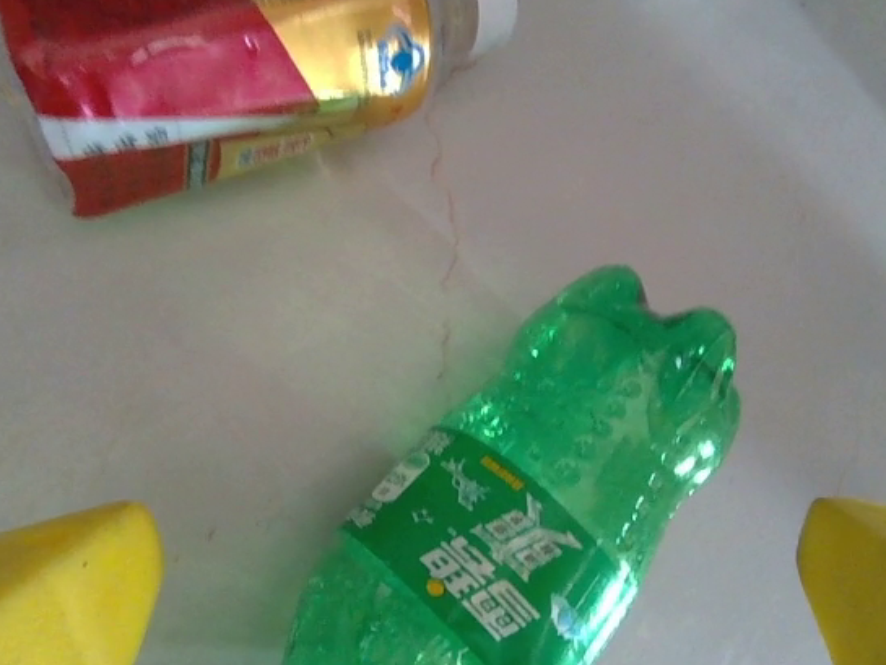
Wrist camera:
Input: Which of the green bottle at (548, 525) or the red-and-gold bottle at (208, 54) sits with a smaller gap to the image's lower border?
1: the red-and-gold bottle 2: the green bottle
Output: 2
Input: To touch the green bottle at (548, 525) and then the red-and-gold bottle at (208, 54), should the gripper travel to the left or right?
1: left 2: right
Output: 1
Input: If the red-and-gold bottle at (208, 54) started tipping sideways toward the green bottle at (548, 525), which side of the red-and-gold bottle at (208, 54), right or left as the camera sees it, would need a brace?
1: left 2: right
Output: 2
